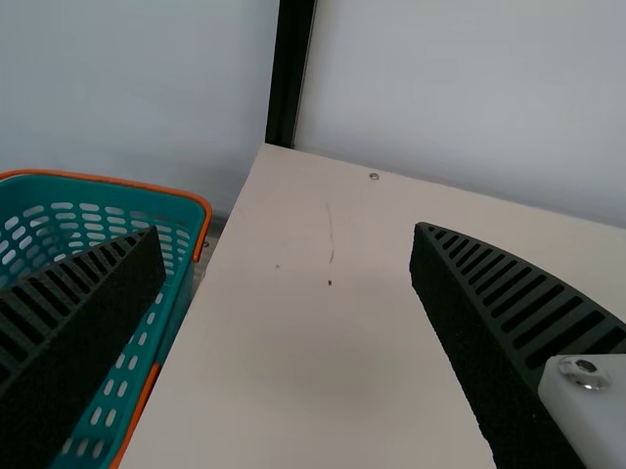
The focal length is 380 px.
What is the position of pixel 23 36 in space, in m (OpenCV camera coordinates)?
(-0.402, -0.267, 0.526)

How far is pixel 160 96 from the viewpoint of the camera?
1.859 feet

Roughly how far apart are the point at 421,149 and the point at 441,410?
1.221 ft

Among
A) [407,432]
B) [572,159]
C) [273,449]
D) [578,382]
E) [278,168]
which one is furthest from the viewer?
[572,159]

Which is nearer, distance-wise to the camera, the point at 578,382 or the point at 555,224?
the point at 578,382

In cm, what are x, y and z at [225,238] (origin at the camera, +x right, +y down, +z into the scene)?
(-9.6, 1.1, 41.6)

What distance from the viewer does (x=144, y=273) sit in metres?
0.117

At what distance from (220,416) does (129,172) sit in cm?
52.5

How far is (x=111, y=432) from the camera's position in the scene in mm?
462

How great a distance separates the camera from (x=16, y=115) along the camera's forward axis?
2.030 ft

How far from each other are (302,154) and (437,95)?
0.657ft

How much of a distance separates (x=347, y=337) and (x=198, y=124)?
1.354 feet

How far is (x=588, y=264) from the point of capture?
50.3cm

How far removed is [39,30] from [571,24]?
67.8 centimetres

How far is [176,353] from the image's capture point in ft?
1.062

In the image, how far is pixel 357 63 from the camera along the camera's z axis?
0.494 m

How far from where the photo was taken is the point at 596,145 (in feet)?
1.771

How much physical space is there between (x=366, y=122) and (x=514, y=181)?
256 millimetres

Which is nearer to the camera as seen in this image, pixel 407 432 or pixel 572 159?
pixel 407 432

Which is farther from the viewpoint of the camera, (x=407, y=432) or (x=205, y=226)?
(x=205, y=226)

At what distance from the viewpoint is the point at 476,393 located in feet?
0.282

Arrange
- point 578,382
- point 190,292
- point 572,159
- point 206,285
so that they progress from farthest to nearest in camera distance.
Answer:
point 572,159
point 190,292
point 206,285
point 578,382

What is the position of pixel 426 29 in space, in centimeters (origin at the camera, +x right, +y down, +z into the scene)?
(13.7, -24.0, 45.6)
